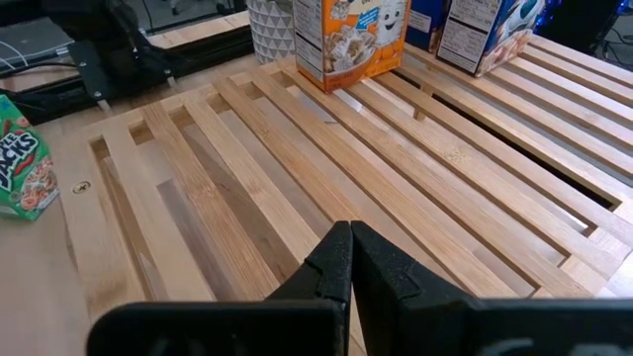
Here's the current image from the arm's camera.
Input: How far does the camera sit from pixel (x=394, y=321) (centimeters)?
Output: 6.1cm.
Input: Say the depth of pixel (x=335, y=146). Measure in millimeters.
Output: 203mm.
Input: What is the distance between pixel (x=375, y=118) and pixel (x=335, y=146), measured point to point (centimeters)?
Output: 5.0cm.
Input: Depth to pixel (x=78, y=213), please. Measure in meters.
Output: 0.170m.
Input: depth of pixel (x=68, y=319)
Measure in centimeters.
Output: 29.3cm.
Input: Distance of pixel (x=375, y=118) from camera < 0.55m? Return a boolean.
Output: True
